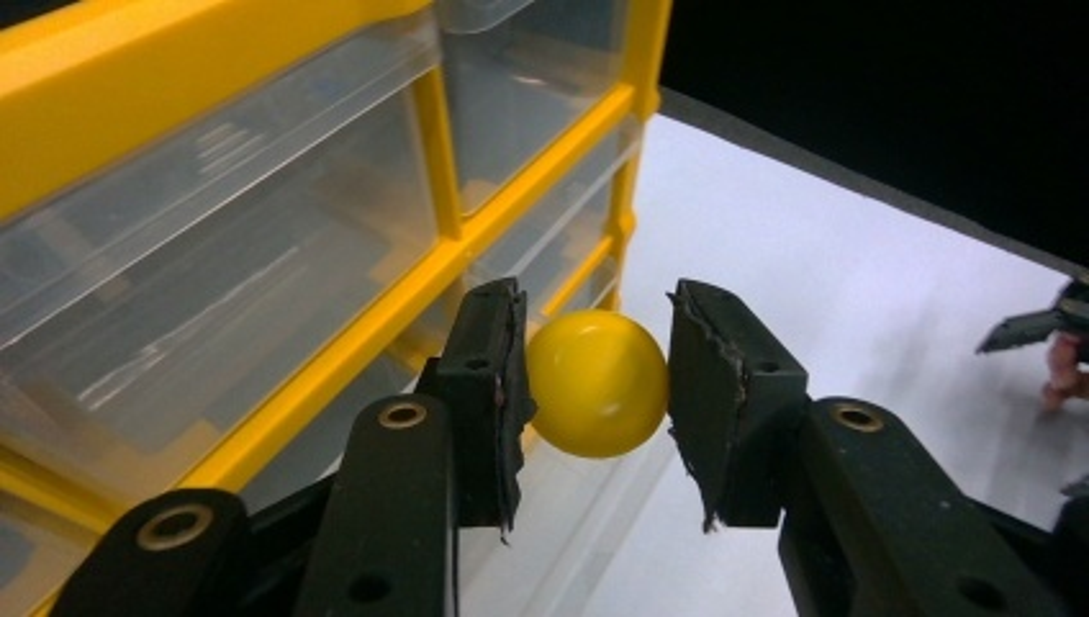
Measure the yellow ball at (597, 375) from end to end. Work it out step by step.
True size: about 2.4 cm
Opposite edges: (597, 309), (597, 458)
Apparent size = 458 - 309 = 149 px
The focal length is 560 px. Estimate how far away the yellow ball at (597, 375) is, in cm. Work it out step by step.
Distance from the camera = focal length * true size / apparent size = 560 * 2.4 / 149 = 9.0 cm
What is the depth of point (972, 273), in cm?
46.9
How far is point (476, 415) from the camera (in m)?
0.074
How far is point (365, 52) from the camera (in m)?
0.127
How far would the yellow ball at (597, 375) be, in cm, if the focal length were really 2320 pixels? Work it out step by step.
Distance from the camera = focal length * true size / apparent size = 2320 * 2.4 / 149 = 37.4 cm
